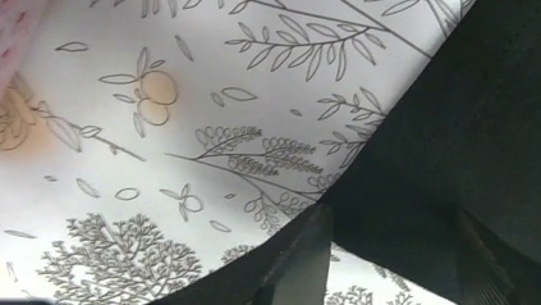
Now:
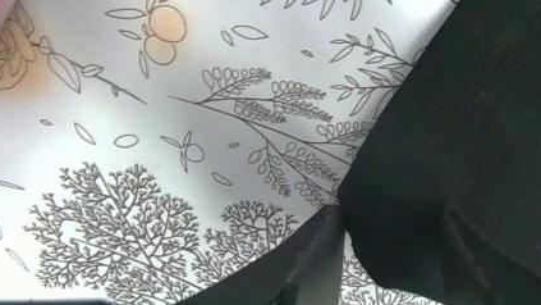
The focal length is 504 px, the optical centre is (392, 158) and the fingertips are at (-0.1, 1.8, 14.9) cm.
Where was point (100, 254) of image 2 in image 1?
[110, 293]
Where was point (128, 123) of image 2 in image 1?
[128, 178]
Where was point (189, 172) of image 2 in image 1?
[189, 220]
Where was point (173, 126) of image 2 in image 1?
[171, 180]
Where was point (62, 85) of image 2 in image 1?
[62, 145]
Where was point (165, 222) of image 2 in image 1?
[169, 265]
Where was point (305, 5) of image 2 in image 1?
[291, 68]
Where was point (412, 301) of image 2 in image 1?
out of view
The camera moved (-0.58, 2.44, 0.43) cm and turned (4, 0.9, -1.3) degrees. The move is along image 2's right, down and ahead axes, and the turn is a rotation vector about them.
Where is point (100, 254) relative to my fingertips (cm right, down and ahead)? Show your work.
In image 1: (110, 293)
Lens distortion: small
Corrected for the turn = (110, 293) rotated by (-4, -0.9, 1.3) degrees = (90, 326)
Shift in y = 326 − 254 = 72 px
Pixels from centre = 326 − 158 = 168 px
Depth = (focal length × move down − pixels from centre × move ahead) ÷ shift = (504 × 2.44 − 168 × 0.43) ÷ 72 = (1229.76 − 72.24) ÷ 72 = 1157.52 ÷ 72 = 16.1 cm
Right of the camera ≈ -9.5 cm
Down from the camera ≈ 3.1 cm
Offset = (right, down, depth) − fingertips = (-9.5, 3.1, 16.1) − (-0.1, 1.8, 14.9) = (-9.4, 1.3, 1.2) cm
If I closed now, would that point be between the fingertips? no
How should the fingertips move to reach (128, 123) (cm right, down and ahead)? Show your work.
In image 1: (128, 178)
Lens distortion: small
Corrected for the turn = (128, 178) rotated by (-4, -0.9, 1.3) degrees = (116, 208)
Shift in y = 208 − 123 = 85 px
Pixels from centre = 208 − 158 = 50 px
Depth = (focal length × move down − pixels from centre × move ahead) ÷ shift = (504 × 2.44 − 50 × 0.43) ÷ 85 = (1229.76 − 21.5) ÷ 85 = 1208.26 ÷ 85 = 14.2 cm
Right of the camera = (x − centre x) × depth ÷ focal length = (128 − 392) × 14.2 ÷ 504 = -7.4 cm
Down from the camera = (y − centre y) × depth ÷ focal length = (123 − 158) × 14.2 ÷ 504 = -1.0 cm
Offset = (right, down, depth) − fingertips = (-7.4, -1.0, 14.2) − (-0.1, 1.8, 14.9) = (-7.3, -2.8, -0.7) cm
If I closed now, would that point be between the fingertips? no
